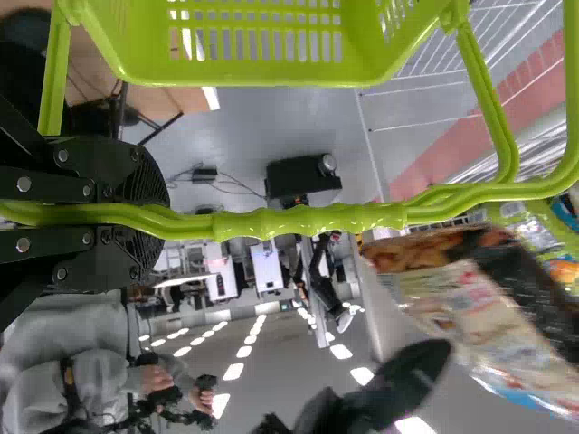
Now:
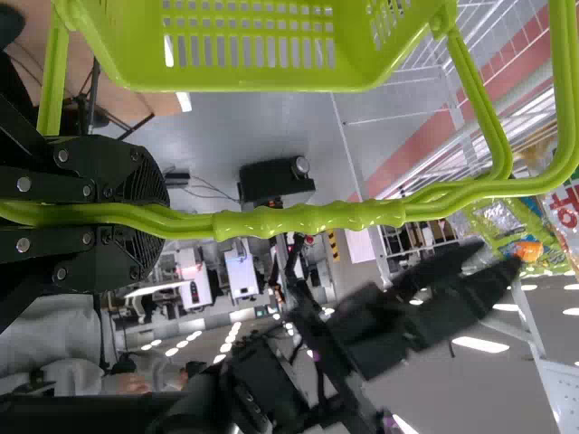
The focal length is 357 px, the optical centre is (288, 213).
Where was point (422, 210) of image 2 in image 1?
moved
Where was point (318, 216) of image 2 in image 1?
moved
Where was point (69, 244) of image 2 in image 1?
on the gripper
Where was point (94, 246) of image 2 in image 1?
on the gripper
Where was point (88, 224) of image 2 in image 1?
on the gripper
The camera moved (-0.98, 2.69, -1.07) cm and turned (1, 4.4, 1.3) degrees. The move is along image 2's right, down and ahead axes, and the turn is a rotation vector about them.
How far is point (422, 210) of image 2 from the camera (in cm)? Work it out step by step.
Match in image 1: it moved, so can't triangulate
Depth: about 17.9 cm
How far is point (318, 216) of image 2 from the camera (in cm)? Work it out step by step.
Match in image 1: it moved, so can't triangulate
Depth: about 17.0 cm
